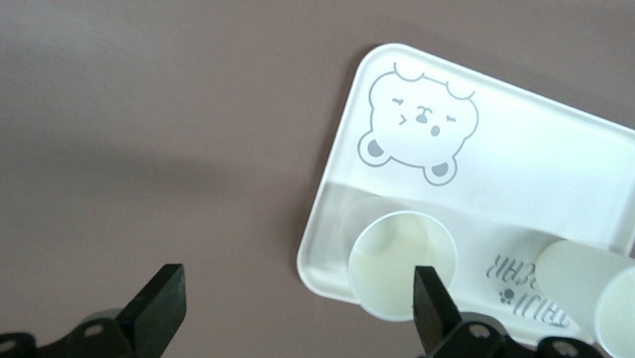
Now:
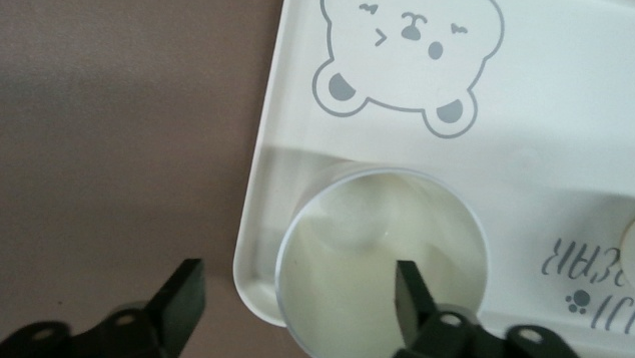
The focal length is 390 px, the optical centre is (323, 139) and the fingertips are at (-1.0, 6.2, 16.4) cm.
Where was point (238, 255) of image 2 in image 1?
[302, 248]
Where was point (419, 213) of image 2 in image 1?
[416, 231]
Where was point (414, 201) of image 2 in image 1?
[414, 223]
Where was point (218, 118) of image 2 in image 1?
[297, 160]
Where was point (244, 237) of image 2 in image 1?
[307, 237]
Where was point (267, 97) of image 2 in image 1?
[332, 153]
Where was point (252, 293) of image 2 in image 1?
[306, 272]
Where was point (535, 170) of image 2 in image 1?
[488, 210]
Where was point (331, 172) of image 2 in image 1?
[364, 202]
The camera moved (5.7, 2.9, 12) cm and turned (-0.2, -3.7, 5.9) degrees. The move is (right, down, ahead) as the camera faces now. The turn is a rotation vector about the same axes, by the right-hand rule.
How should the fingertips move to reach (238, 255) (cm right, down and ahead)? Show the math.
Same point in image 1: (302, 248)
Lens distortion: small
Corrected for the turn = (302, 248) rotated by (0.2, 3.7, -5.9) degrees = (338, 247)
Disparity in x = 338 - 238 = 100 px
Pixels from centre = 338 - 323 = 15 px
Depth = (focal length * move right - pixels from centre * move ahead) / disparity = (390 * 5.7 - 15 * 12) / 100 = (2223 - 180) / 100 = 2043 / 100 = 20.4 cm
Right of the camera = (x - centre x) * depth / focal length = (238 - 323) * 20.4 / 390 = -4.4 cm
Down from the camera = (y - centre y) * depth / focal length = (255 - 139) * 20.4 / 390 = 6.1 cm
From the fingertips = (right, down, depth) - fingertips = (-4.4, 6.1, 20.4) - (-1.0, 6.2, 16.4) = (-3.4, -0.1, 4.0) cm
Would closing now pinch that exact spot? no
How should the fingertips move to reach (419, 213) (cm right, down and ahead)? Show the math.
Same point in image 1: (416, 231)
Lens distortion: small
Corrected for the turn = (416, 231) rotated by (0.2, 3.7, -5.9) degrees = (452, 220)
Disparity in x = 452 - 419 = 33 px
Pixels from centre = 452 - 323 = 129 px
Depth = (focal length * move right - pixels from centre * move ahead) / disparity = (390 * 5.7 - 129 * 12) / 33 = (2223 - 1548) / 33 = 675 / 33 = 20.5 cm
Right of the camera = (x - centre x) * depth / focal length = (419 - 323) * 20.5 / 390 = 5.0 cm
Down from the camera = (y - centre y) * depth / focal length = (213 - 139) * 20.5 / 390 = 3.9 cm
From the fingertips = (right, down, depth) - fingertips = (5.0, 3.9, 20.5) - (-1.0, 6.2, 16.4) = (6.0, -2.3, 4.1) cm
Would closing now pinch that exact spot? no
